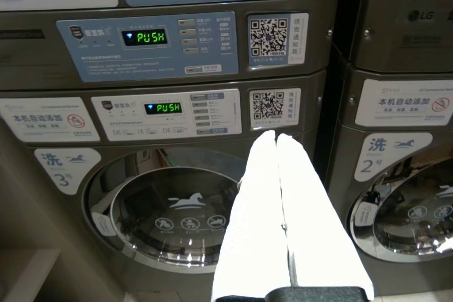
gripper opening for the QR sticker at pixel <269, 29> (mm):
63
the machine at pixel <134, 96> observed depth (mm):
550
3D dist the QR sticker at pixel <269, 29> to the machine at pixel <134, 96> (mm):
279
